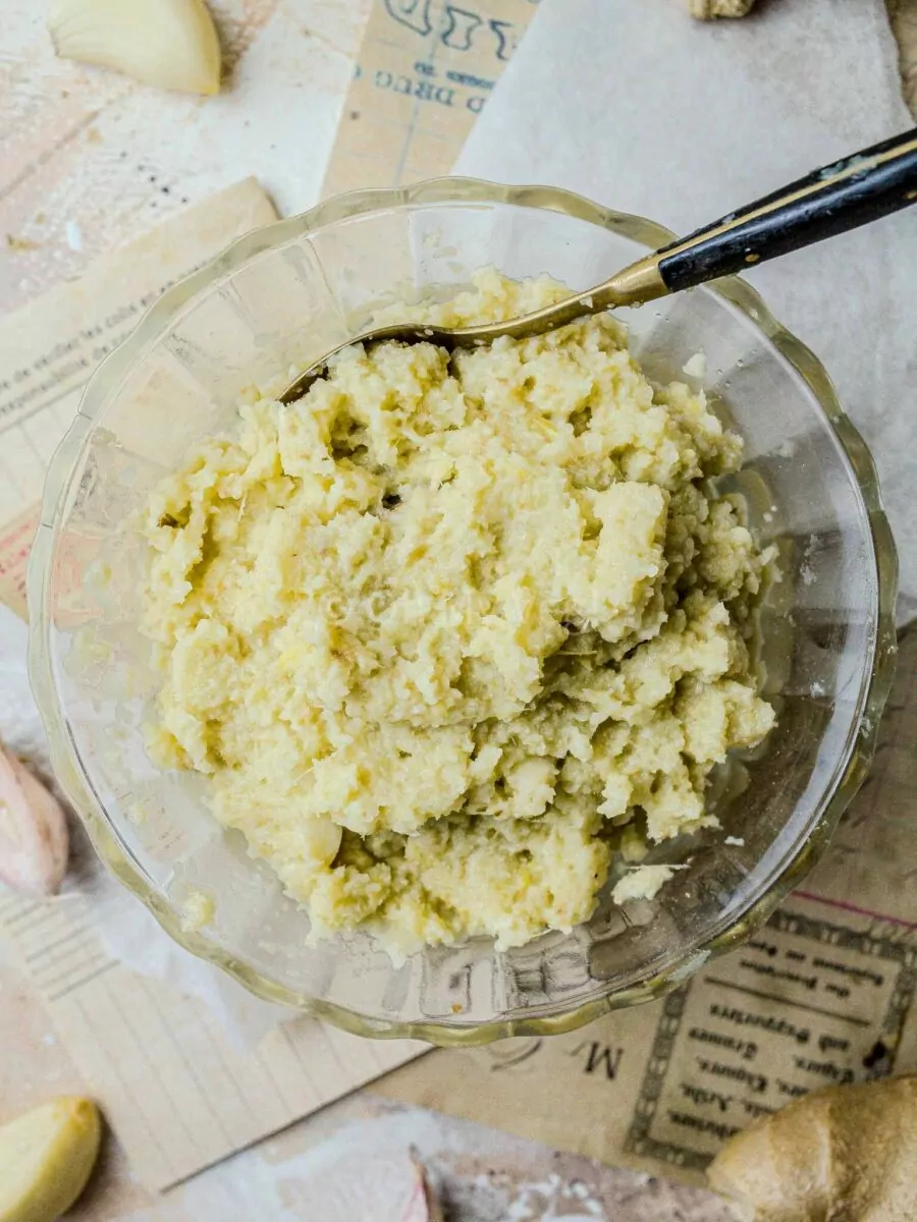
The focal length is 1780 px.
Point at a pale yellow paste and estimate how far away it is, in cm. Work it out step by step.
Pixel: (457, 623)
Endpoints: (276, 868), (643, 379)
Apparent size = √((643 − 276)² + (868 − 379)²) = 611 px
Physical size ≈ 9.0 cm
Depth = focal length × physical size ÷ apparent size = 1780 × 9.0 ÷ 611 = 26.2 cm
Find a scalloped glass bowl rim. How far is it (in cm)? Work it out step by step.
Pixel: (149, 336)
Endpoints: (88, 385), (833, 825)
Apparent size = √((833 − 88)² + (825 − 385)²) = 865 px
Physical size ≈ 13.7 cm
Depth = focal length × physical size ÷ apparent size = 1780 × 13.7 ÷ 865 = 28.2 cm
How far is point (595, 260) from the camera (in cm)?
28.7
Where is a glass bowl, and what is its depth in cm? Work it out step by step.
Pixel: (291, 331)
Endpoints: (53, 478), (872, 740)
Apparent size = √((872 − 53)² + (740 − 478)²) = 860 px
Physical size ≈ 13.7 cm
Depth = focal length × physical size ÷ apparent size = 1780 × 13.7 ÷ 860 = 28.4 cm
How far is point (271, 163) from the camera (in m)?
0.319
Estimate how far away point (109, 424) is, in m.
0.282
